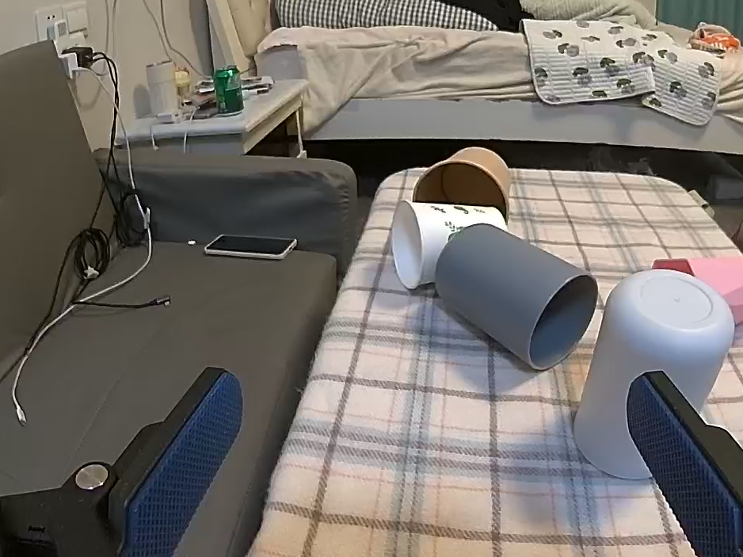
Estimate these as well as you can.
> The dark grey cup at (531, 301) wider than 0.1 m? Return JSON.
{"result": false}
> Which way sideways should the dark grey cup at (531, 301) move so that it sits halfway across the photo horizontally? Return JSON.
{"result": "left"}
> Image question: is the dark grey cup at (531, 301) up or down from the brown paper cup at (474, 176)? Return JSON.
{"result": "down"}
